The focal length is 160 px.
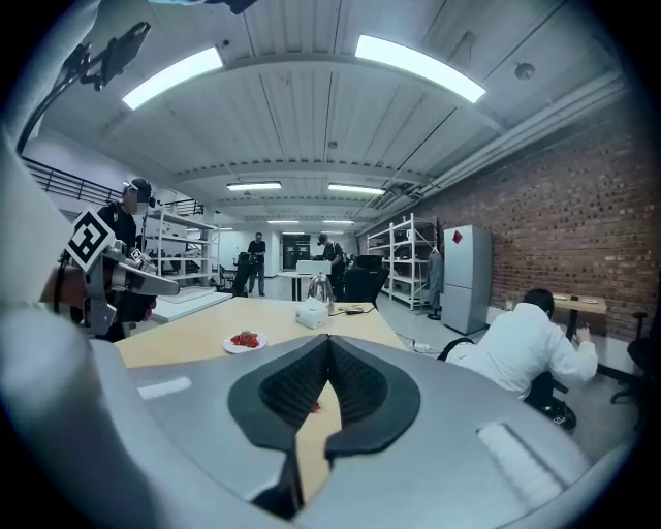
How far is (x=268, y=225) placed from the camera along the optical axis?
5.14m

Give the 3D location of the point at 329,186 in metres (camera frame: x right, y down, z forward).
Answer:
(-0.034, -1.447, 2.912)

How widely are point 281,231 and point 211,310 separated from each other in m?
4.89

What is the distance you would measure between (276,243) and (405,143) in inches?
184.35

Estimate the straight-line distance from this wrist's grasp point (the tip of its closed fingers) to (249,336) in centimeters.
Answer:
50.3

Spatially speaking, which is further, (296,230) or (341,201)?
(296,230)

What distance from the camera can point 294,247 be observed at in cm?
522.3

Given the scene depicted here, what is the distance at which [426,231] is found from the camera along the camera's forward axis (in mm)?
3185

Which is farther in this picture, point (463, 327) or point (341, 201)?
point (341, 201)

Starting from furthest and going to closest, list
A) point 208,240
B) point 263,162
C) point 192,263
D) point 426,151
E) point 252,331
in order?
point 192,263, point 208,240, point 263,162, point 426,151, point 252,331

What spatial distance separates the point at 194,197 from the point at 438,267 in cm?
574.7

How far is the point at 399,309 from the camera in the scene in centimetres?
306.5

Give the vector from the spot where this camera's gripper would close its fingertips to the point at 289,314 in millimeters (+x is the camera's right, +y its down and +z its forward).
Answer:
(-217, 240, 686)

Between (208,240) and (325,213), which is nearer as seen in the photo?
(208,240)

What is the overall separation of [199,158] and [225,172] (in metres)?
0.56

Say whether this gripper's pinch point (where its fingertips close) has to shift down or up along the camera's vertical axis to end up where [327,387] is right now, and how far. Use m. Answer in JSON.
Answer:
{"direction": "down", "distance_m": 0.243}

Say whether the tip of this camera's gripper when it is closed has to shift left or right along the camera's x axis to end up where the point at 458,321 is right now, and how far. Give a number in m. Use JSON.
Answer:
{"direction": "right", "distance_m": 1.785}

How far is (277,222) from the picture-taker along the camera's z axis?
490.1 cm

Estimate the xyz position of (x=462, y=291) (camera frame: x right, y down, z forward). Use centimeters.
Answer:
(178.3, 43.9, 174.9)

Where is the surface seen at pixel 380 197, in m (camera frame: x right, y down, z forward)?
(1.305, -1.656, 3.910)

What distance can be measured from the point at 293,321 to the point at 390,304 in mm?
3291

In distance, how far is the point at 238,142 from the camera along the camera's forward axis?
1886 millimetres

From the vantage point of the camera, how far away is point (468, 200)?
2074 mm

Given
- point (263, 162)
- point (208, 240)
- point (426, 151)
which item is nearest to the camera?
point (426, 151)

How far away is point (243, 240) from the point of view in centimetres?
507.3

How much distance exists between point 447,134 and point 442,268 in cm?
208.4

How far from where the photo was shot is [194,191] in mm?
3118
